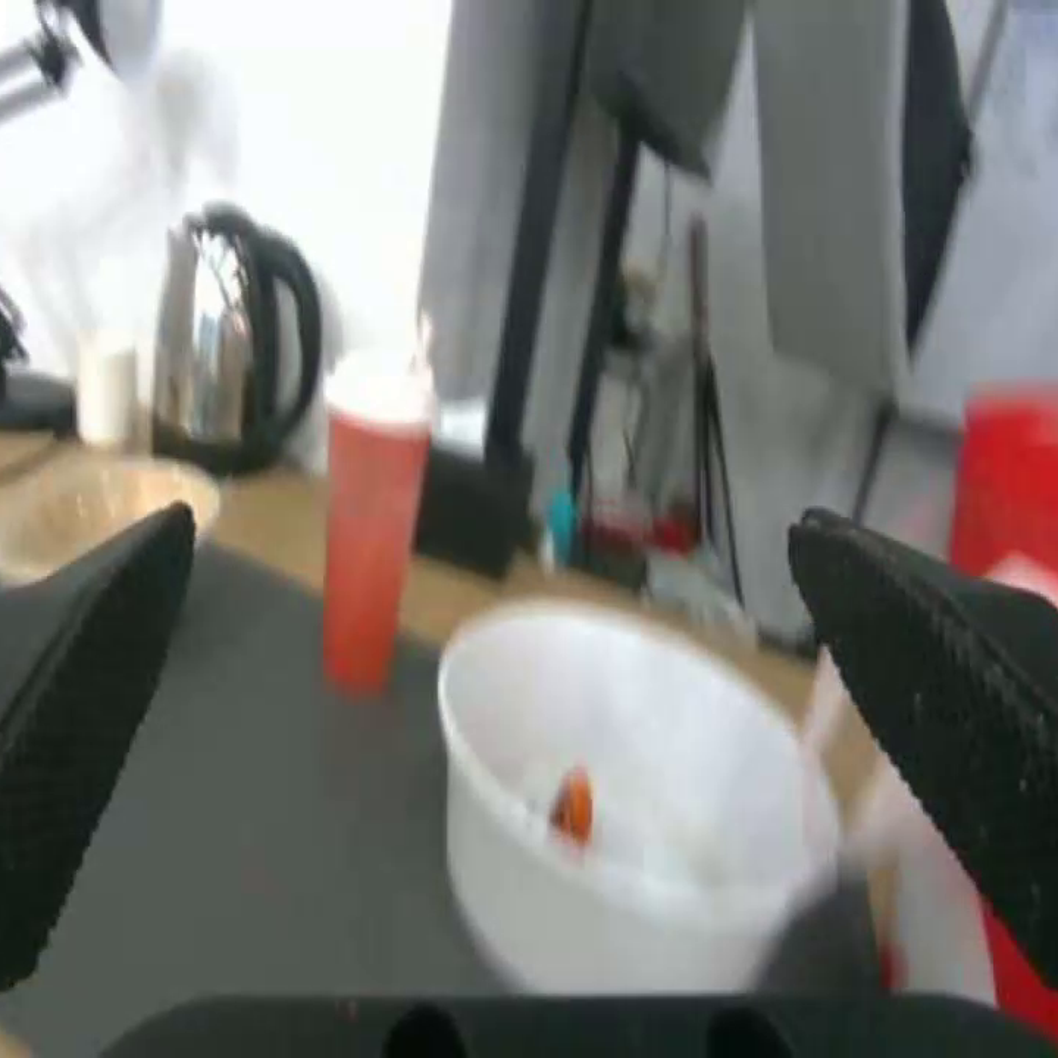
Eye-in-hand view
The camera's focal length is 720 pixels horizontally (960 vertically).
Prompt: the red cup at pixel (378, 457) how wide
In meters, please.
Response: 0.061 m

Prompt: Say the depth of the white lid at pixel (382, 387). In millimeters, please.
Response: 512 mm

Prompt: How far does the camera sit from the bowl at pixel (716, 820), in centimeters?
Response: 46.1 cm

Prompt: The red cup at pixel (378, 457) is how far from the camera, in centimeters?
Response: 50.6 cm

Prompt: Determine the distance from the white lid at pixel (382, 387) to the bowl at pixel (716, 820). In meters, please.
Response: 0.314 m

